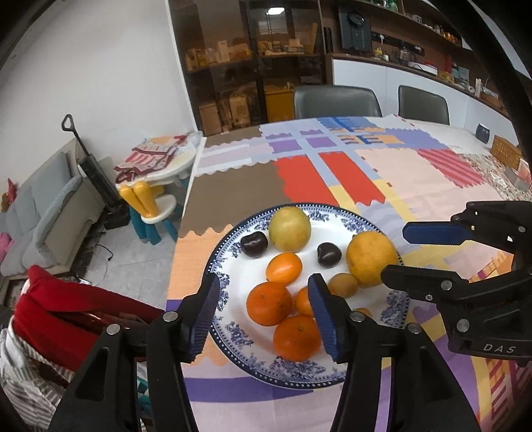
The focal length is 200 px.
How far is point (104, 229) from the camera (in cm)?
155.4
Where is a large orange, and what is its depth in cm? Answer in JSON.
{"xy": [296, 338], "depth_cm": 13.7}
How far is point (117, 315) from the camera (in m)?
0.26
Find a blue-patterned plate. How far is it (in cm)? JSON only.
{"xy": [244, 341], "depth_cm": 16.3}
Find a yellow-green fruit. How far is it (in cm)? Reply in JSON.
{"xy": [289, 231], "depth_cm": 21.1}
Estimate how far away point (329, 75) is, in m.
0.92
